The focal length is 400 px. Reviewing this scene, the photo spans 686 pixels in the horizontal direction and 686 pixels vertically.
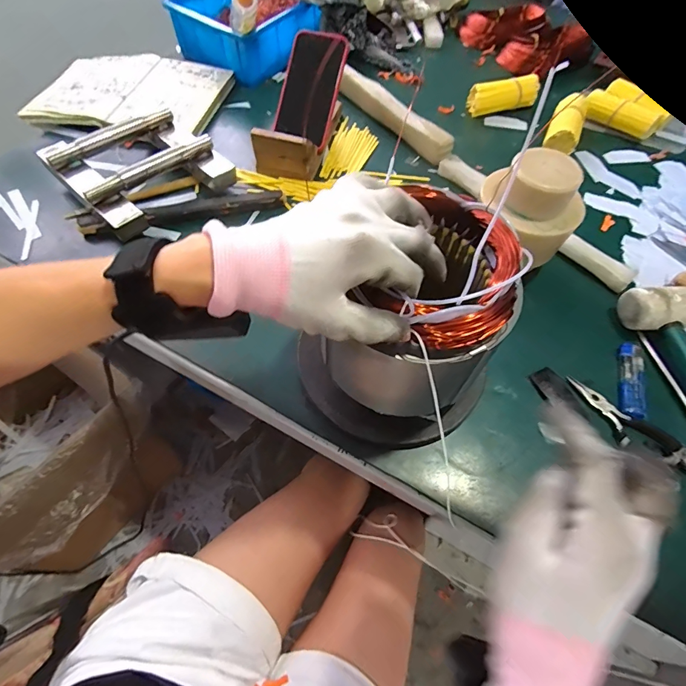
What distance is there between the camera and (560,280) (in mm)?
498

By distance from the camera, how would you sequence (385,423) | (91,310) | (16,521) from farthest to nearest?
(16,521) → (385,423) → (91,310)

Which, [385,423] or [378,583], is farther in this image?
[378,583]

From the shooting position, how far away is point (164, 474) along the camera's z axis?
1.040 m

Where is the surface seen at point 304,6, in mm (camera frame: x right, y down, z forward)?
(-68, -593, 706)

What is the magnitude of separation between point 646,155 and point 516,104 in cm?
21.7

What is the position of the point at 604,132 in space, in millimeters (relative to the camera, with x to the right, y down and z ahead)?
(422, -339, 646)

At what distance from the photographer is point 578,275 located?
50.7 cm

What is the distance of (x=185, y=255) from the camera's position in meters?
0.219

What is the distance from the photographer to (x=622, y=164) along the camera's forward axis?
2.015 feet

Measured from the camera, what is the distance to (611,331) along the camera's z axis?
46.0cm

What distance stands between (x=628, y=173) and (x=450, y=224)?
1.510 ft

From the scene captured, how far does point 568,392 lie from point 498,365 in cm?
7.4

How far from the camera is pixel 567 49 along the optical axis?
2.495 feet

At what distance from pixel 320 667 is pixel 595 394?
1.380ft

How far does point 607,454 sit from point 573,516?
39mm

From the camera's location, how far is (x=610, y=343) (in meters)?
0.450

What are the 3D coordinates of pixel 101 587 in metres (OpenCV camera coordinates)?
(-0.305, 0.310, 0.507)

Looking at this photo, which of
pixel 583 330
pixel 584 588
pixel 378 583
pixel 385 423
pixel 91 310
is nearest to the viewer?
pixel 584 588

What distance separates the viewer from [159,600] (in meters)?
0.449

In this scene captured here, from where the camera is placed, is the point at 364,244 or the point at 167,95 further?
the point at 167,95

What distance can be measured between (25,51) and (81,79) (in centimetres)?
83.3

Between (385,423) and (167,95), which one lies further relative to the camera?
(167,95)
